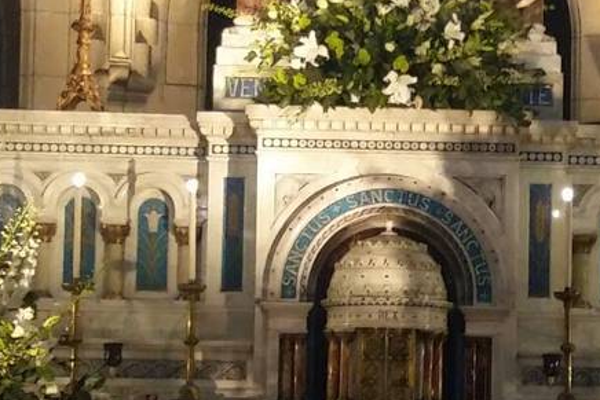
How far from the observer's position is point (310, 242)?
13.3 m

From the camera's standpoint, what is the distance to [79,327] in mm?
13381

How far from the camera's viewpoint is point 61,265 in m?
13.8

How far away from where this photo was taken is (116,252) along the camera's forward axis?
13.8 m

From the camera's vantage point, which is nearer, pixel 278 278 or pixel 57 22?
pixel 278 278

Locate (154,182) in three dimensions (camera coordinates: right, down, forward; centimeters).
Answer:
(-82, -10, 1388)

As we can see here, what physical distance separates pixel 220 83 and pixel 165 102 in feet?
18.0

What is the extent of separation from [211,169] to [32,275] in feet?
4.14

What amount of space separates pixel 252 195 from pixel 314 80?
2.57 ft

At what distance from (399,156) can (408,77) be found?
43 centimetres

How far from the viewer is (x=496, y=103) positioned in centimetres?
1334

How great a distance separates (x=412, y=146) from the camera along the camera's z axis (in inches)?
528

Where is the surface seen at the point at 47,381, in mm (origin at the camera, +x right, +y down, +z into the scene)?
(-1185, 853, 11476)

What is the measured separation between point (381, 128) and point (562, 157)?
3.51 feet

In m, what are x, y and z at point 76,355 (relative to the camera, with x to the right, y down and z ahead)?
(-1.19, 0.83, 13.05)

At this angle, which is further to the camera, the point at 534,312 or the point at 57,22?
the point at 57,22

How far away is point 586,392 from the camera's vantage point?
13453 millimetres

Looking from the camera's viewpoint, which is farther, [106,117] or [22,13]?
[22,13]

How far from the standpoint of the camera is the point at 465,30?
13467 millimetres

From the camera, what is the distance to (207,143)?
45.3 ft

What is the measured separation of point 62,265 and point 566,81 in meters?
7.34
